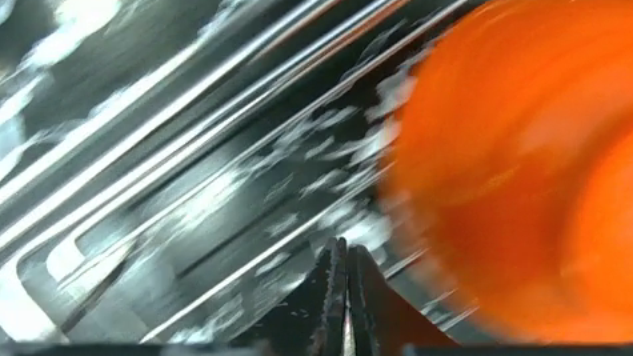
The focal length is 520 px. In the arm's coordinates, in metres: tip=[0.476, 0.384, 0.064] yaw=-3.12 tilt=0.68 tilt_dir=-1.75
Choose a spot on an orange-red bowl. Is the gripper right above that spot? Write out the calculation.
Orange-red bowl: at (573, 158)
Spot straight below the gripper: (327, 216)
Offset right in the picture ≈ 0.044 m
Offset up in the picture ≈ 0.032 m
Picture right, in the arm's axes = (cos(yaw), sin(yaw)) = (cos(-3.12), sin(-3.12)) = (-1.000, -0.022)
Picture up, in the arm's axes = (-sin(yaw), cos(yaw)) = (0.022, -1.000)
Move = offset right · picture right + offset up · picture up = 0.044 · (-1.000, -0.022) + 0.032 · (0.022, -1.000) = (-0.043, -0.033) m
Goal = tip + move = (0.476, 0.384) + (-0.043, -0.033) = (0.433, 0.351) m
Length of the move = √((-0.043)² + (-0.033)²) = 0.054 m
Lined up (within 0.02 m)? 0.054 ≥ 0.02, so no
